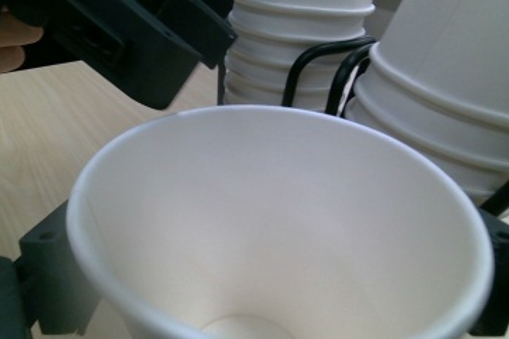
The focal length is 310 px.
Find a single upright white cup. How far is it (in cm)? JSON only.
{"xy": [270, 212], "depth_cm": 10.3}
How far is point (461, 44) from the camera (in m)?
0.104
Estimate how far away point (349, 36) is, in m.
0.171
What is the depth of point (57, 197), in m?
0.239
